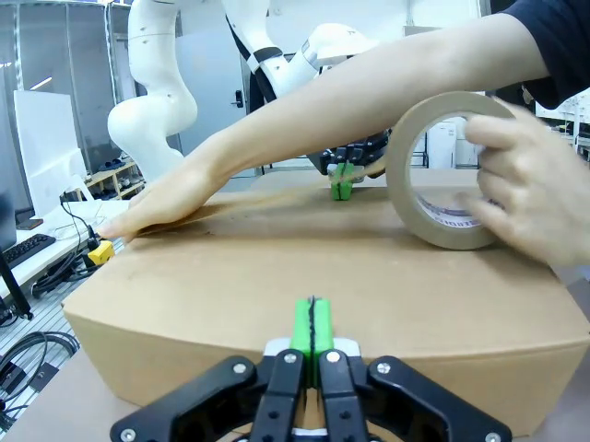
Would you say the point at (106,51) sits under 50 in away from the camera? no
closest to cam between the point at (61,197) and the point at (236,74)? the point at (61,197)
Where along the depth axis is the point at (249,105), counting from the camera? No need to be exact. 142 in
